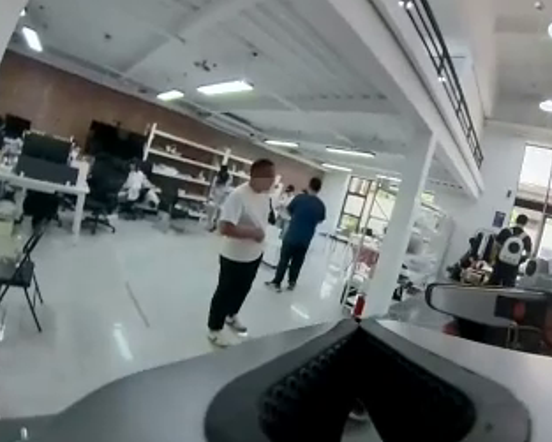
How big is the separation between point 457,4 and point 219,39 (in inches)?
144.69

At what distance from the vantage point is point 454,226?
19.992 ft

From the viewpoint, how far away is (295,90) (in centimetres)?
356.1

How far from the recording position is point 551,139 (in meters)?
4.46

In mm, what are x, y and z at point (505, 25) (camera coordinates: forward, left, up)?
(3122, -4322, 3924)

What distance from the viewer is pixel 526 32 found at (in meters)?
2.93

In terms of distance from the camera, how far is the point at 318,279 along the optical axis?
15.624 feet

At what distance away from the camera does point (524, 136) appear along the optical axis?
497.6 cm

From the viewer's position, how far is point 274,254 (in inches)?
199.77

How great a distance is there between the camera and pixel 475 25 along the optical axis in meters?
3.14

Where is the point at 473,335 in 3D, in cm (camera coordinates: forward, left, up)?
(20.7, -18.5, -12.1)

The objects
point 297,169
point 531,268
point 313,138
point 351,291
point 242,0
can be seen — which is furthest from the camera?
point 297,169

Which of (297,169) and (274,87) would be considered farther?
(297,169)

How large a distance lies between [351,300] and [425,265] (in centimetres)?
155.1

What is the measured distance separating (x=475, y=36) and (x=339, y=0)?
4.38 metres

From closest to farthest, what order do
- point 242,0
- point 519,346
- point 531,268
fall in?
point 519,346, point 531,268, point 242,0

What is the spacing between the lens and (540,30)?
2.66 m

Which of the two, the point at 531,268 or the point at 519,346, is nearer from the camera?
the point at 519,346

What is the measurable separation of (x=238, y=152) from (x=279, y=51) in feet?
12.11

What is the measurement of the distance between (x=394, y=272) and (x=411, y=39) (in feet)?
8.43

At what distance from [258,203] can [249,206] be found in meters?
0.09

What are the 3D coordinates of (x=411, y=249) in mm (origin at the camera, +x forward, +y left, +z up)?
(3617, -1984, -464)

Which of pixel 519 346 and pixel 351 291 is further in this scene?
pixel 351 291
